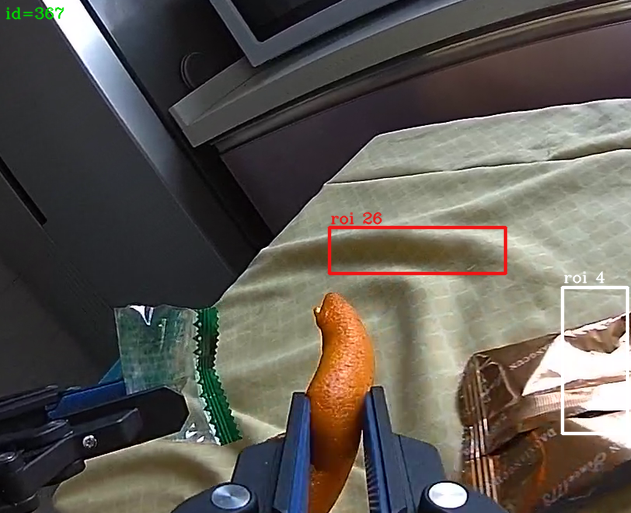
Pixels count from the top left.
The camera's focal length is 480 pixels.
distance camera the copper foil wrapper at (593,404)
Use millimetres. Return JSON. {"value_mm": 137}
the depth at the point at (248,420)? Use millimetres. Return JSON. {"value_mm": 239}
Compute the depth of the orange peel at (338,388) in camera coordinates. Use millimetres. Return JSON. {"value_mm": 119}
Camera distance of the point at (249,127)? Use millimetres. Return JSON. {"value_mm": 755}
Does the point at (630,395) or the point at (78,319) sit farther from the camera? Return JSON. {"value": "point at (78,319)"}
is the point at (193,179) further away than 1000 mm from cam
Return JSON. {"value": false}
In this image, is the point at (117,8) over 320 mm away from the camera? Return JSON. {"value": true}
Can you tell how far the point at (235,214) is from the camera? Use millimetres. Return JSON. {"value_mm": 886}
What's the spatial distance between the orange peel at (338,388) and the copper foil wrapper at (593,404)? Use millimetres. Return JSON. {"value_mm": 92}
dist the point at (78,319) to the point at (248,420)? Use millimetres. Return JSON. {"value_mm": 1318}
